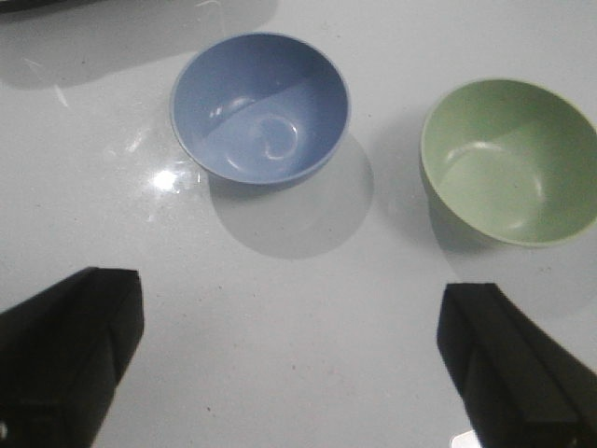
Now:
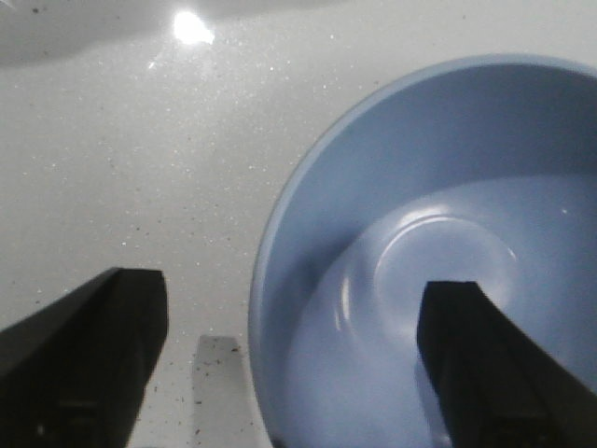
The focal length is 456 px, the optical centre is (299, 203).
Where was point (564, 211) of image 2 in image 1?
[301, 96]
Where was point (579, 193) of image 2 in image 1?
[302, 87]
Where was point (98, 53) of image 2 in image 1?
[109, 75]
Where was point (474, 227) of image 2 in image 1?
[274, 116]
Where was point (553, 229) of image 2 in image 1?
[300, 106]
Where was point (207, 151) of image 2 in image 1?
[158, 103]
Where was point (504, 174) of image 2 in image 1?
[276, 88]
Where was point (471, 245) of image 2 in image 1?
[274, 123]
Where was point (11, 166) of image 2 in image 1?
[74, 118]
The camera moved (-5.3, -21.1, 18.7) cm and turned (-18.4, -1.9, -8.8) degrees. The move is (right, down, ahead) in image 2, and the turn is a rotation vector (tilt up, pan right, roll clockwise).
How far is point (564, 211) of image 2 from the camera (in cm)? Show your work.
In image 1: (301, 96)
Lens distortion: small
With the camera's turn undone = (301, 96) rotated by (18.4, 1.9, 8.8) degrees = (349, -74)
Shift in y = -74 - 211 = -285 px
Pixels from centre = -74 - 203 = -277 px
Depth = (focal length · move down - pixels from centre · move ahead) / shift = (456 · (-21.1) - (-277) · 18.7) / (-285) = (-9621.6 - (-5179.9)) / (-285) = -4441.7 / (-285) = 15.6 cm
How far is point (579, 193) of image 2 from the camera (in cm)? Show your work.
In image 1: (302, 87)
Lens distortion: small
With the camera's turn undone = (302, 87) rotated by (18.4, 1.9, 8.8) degrees = (352, -86)
Shift in y = -86 - 193 = -279 px
Pixels from centre = -86 - 203 = -289 px
Depth = (focal length · move down - pixels from centre · move ahead) / shift = (456 · (-21.1) - (-289) · 18.7) / (-279) = (-9621.6 - (-5404.3)) / (-279) = -4217.3 / (-279) = 15.1 cm
